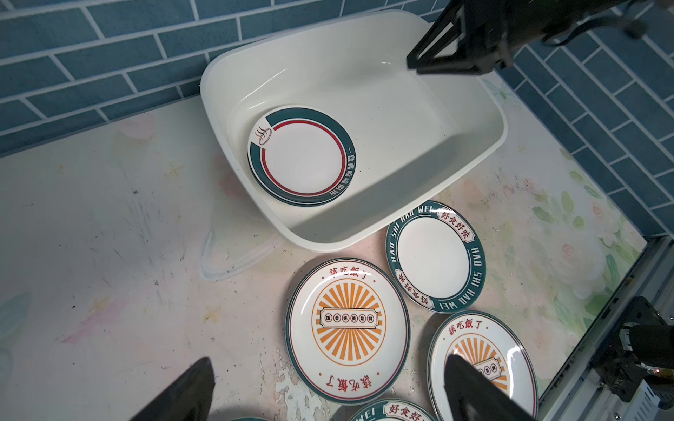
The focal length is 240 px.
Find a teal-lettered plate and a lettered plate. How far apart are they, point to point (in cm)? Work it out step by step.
Teal-lettered plate: at (300, 146), depth ≈ 39.8 cm
Lettered plate: at (347, 320), depth ≈ 34.5 cm
Offset in the image plane ≈ 26.5 cm
Depth offset = 39.8 - 34.5 = 5.3 cm
Total distance = sqrt(offset in the image plane^2 + depth offset^2) = sqrt(26.5^2 + 5.3^2) = 27.0 cm
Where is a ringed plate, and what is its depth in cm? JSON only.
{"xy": [474, 335], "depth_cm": 37.3}
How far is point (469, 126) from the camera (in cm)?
46.3
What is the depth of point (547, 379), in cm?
38.2
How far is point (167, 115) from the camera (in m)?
0.398
